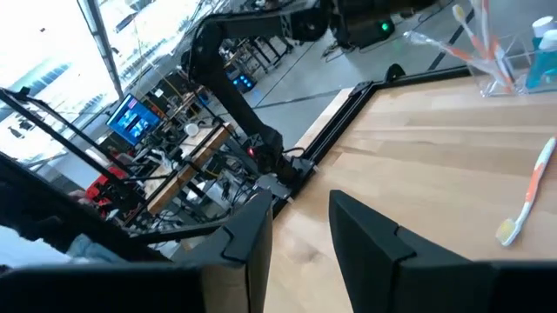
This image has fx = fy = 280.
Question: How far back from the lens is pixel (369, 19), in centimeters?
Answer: 45.7 cm.

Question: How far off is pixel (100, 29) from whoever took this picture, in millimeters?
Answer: 3462 mm.

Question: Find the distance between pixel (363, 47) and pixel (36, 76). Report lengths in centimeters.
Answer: 486.5 cm.

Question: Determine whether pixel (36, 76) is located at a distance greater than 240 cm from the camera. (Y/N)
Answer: Y.

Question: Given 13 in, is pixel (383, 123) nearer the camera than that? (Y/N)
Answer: N.

